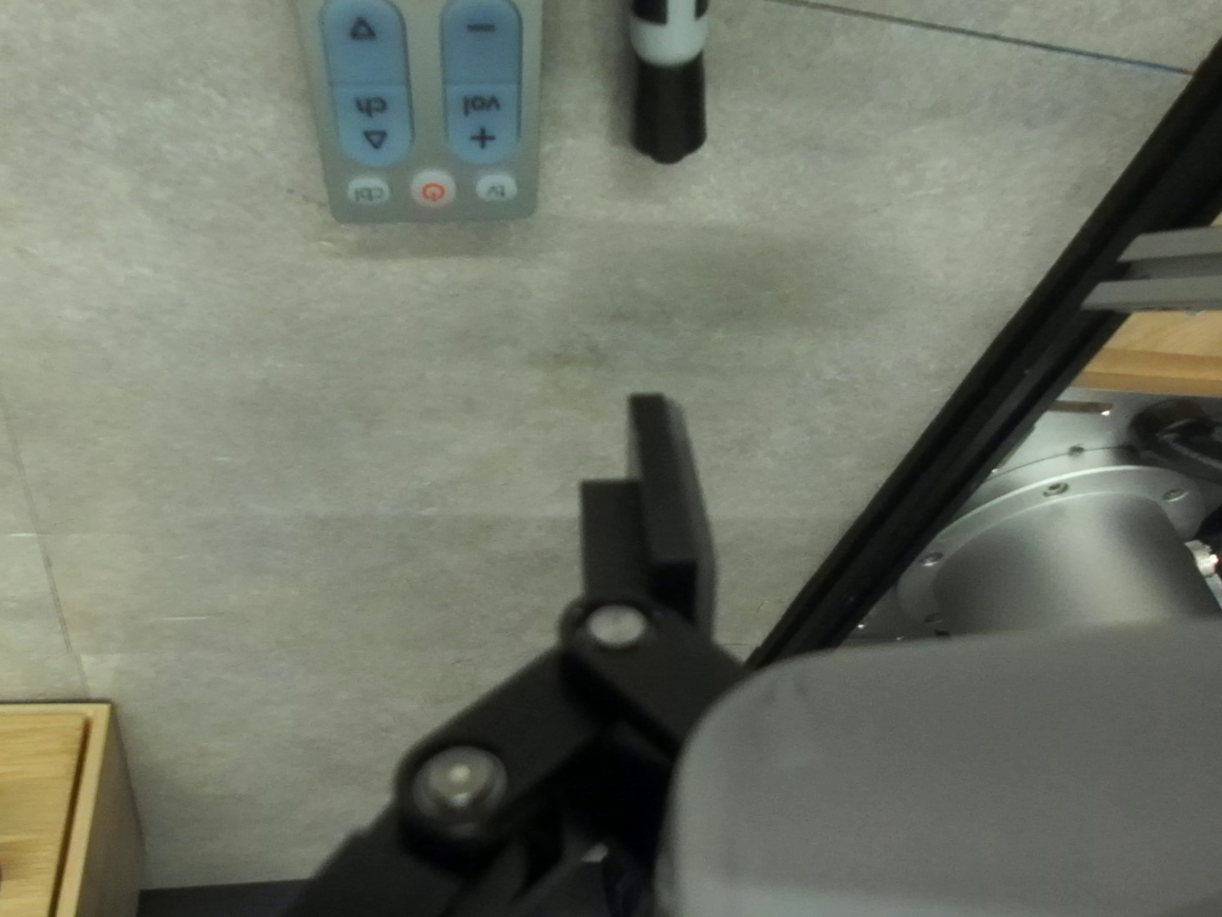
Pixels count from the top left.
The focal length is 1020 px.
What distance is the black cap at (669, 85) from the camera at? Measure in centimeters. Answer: It's roughly 22.1 centimeters from the lens.
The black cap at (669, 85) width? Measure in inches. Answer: 0.6 inches wide.
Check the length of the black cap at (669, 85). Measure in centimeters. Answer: It's about 2.2 centimeters long.
